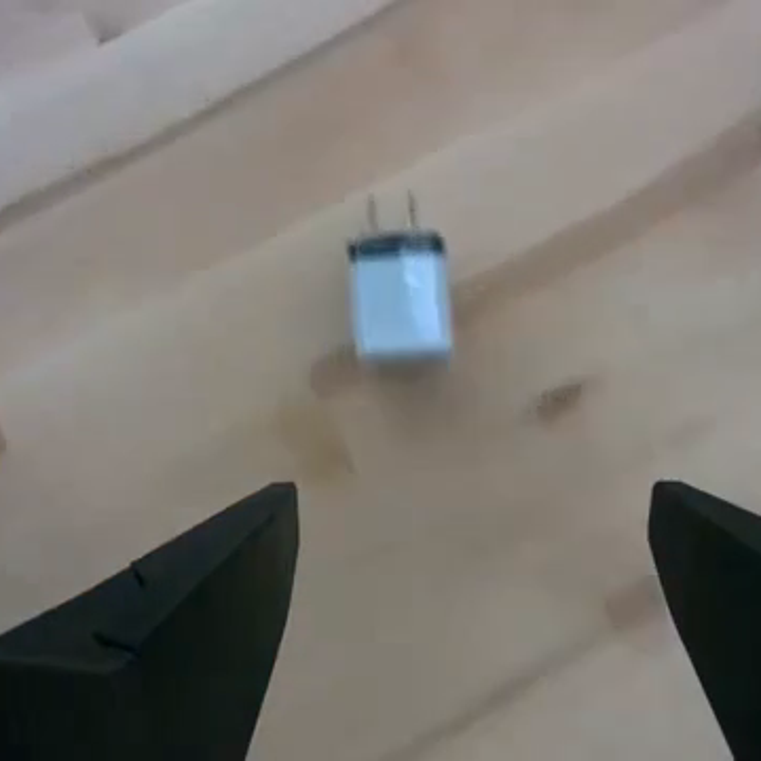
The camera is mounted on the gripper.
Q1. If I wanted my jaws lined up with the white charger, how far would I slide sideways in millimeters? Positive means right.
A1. -15

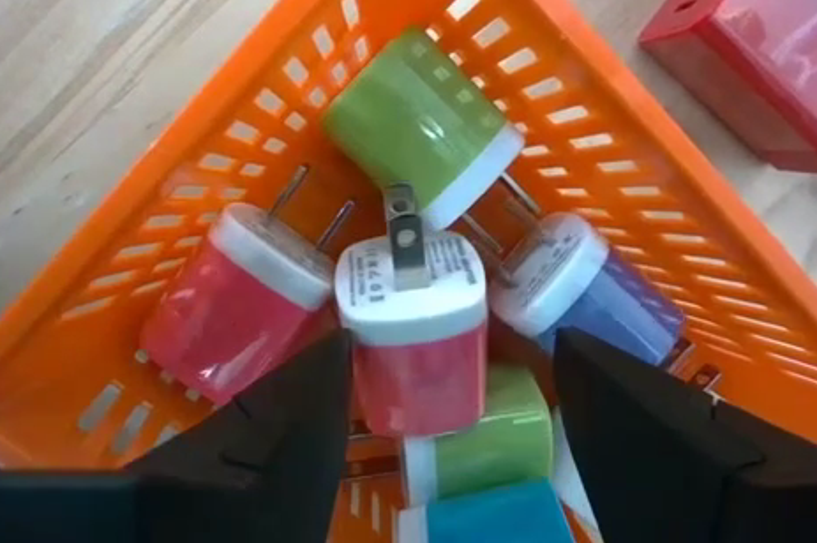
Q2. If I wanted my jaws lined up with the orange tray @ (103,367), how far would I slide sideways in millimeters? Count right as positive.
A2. -65

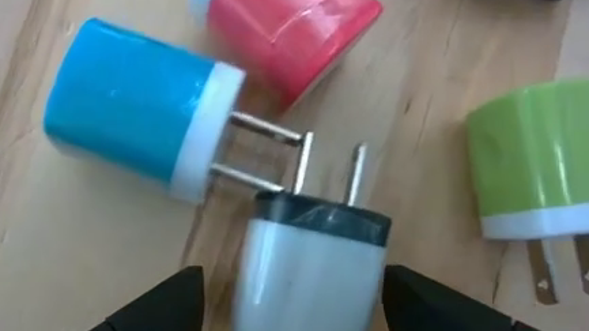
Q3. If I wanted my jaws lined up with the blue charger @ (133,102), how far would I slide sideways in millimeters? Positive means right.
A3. -33

